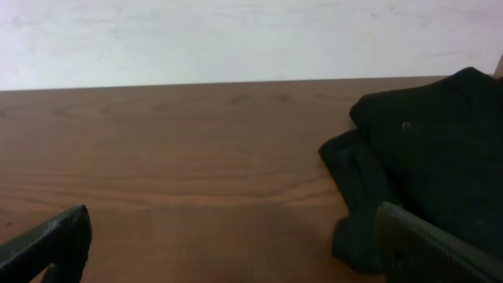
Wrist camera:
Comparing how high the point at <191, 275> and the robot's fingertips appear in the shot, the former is lower.
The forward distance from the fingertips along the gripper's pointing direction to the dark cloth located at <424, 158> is 18 cm.
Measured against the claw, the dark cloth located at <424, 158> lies right.
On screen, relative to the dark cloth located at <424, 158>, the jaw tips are lower.
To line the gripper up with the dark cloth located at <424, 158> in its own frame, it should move 19 cm to the right and 8 cm down.
